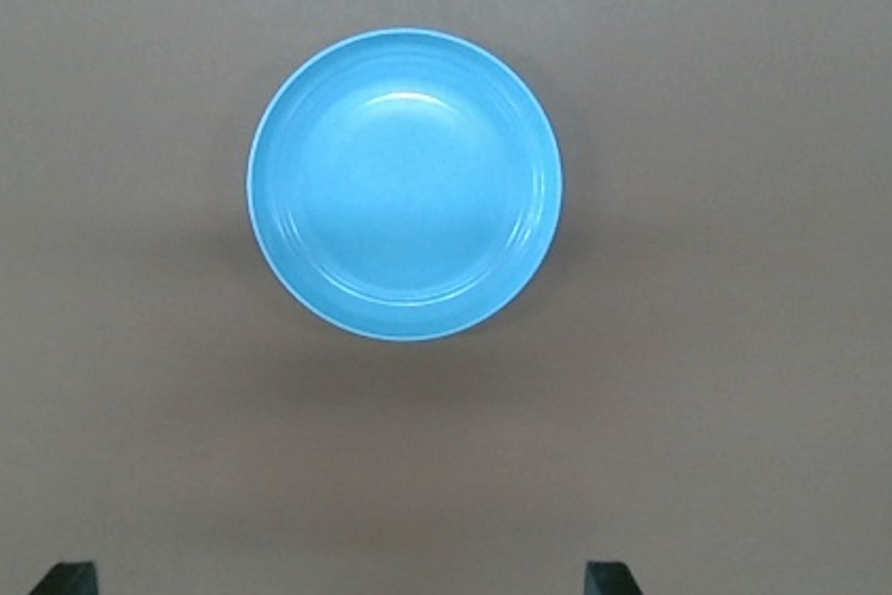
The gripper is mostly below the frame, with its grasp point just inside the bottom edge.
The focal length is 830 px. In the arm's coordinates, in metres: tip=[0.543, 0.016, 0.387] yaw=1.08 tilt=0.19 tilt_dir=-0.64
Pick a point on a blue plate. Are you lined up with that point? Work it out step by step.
Blue plate: at (408, 185)
Going straight down, the gripper lands at: (395, 202)
Error right in the image ≈ 0.009 m
Error up in the image ≈ 0.011 m
Image right, in the arm's axes = (cos(yaw), sin(yaw)) = (cos(1.08), sin(1.08)) = (0.471, 0.882)
Image up, in the arm's axes = (-sin(yaw), cos(yaw)) = (-0.882, 0.471)
Move = error right · image right + error up · image up = 0.009 · (0.471, 0.882) + 0.011 · (-0.882, 0.471) = (-0.005, 0.013) m
Goal = tip + move = (0.543, 0.016) + (-0.005, 0.013) = (0.538, 0.029) m
Length of the move = √((-0.005)² + 0.013²) = 0.014 m
Lined up (within 0.02 m)? 0.014 < 0.02, so yes
